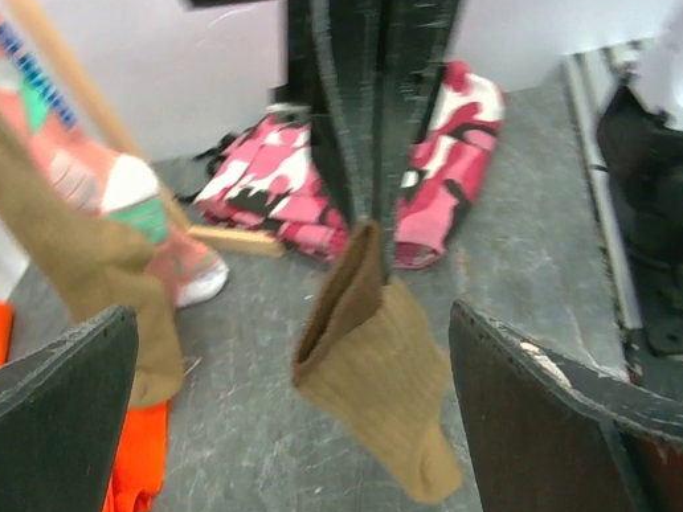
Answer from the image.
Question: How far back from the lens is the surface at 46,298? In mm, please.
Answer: ~699 mm

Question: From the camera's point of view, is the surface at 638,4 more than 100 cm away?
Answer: No

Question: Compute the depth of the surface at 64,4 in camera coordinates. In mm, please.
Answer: ~700 mm

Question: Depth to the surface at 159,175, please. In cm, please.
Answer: ~80.1 cm

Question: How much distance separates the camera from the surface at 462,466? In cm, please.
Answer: ~41.8 cm

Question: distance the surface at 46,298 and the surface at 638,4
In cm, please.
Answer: ~77.3 cm

